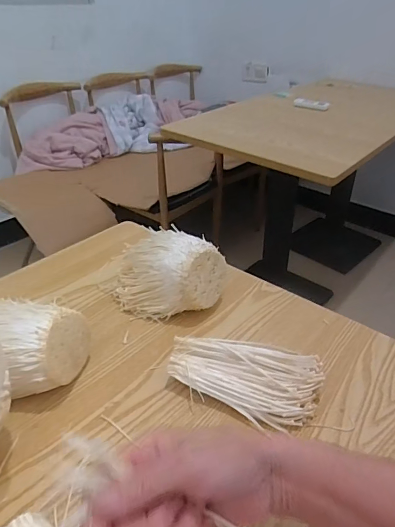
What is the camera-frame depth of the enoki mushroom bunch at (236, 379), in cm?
40.8
